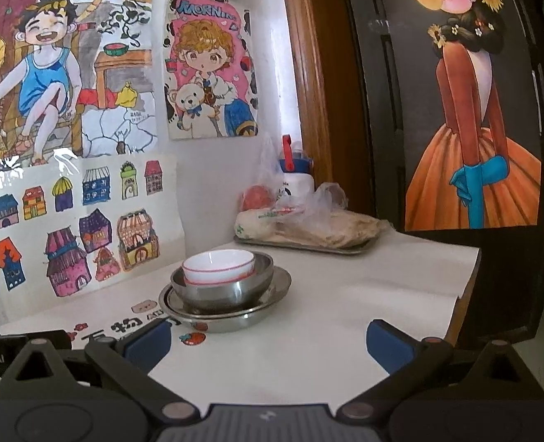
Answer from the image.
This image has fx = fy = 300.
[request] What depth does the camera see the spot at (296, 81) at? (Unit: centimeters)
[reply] About 72.9 centimeters from the camera.
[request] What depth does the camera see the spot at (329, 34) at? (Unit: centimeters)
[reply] About 71.3 centimeters from the camera.
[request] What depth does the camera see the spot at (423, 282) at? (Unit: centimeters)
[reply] About 38.9 centimeters from the camera.
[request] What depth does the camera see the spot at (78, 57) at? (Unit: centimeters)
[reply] About 39.5 centimeters from the camera.
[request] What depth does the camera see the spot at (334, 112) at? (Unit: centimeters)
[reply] About 73.4 centimeters from the camera.
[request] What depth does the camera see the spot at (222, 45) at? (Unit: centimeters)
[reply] About 62.7 centimeters from the camera.
